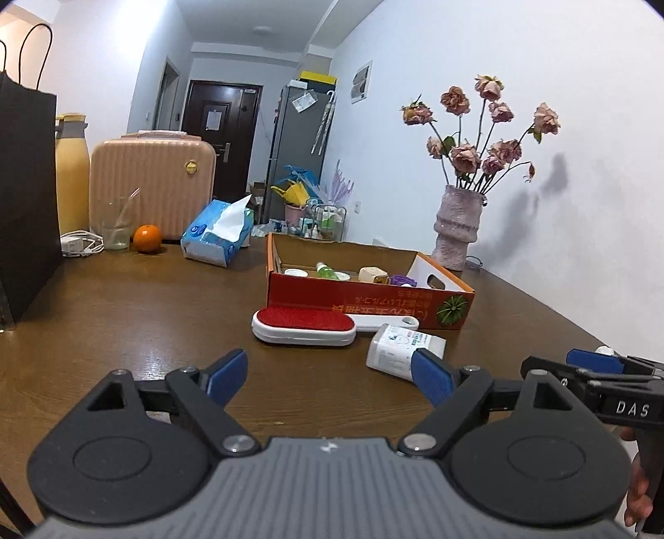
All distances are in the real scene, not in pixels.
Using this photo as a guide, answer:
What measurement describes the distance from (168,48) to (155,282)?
11.988 ft

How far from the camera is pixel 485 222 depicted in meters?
1.00

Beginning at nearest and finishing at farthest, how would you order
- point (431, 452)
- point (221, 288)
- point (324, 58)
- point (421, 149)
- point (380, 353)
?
point (431, 452) → point (380, 353) → point (221, 288) → point (421, 149) → point (324, 58)

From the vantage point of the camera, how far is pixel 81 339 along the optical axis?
0.905 ft

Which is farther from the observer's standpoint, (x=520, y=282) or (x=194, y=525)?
(x=520, y=282)

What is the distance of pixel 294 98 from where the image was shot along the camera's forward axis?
2.85m

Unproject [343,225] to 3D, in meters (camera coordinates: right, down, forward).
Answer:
(0.100, -0.401, 2.405)

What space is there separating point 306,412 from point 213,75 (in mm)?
5155

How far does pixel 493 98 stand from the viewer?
1.965 ft

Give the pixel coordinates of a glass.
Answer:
(114, 226)

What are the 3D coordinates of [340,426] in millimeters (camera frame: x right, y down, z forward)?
(9, 137, 262)

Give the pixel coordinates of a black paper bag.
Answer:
(25,199)

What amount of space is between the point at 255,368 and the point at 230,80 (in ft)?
16.51

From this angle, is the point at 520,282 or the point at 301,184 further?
the point at 301,184

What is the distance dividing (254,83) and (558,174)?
4.74 m

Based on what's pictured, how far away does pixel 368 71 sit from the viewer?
6.856ft

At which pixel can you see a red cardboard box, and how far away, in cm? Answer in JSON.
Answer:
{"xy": [374, 305], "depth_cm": 43.8}

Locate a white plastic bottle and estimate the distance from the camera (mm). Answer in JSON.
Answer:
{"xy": [399, 348], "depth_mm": 334}

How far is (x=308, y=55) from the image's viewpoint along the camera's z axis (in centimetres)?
322.1

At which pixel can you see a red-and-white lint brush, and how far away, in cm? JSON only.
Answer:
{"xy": [305, 326], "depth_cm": 36.7}

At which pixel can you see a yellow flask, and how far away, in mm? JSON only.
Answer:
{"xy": [73, 174], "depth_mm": 516}

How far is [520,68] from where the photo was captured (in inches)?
29.66

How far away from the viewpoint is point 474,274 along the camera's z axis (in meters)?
0.88
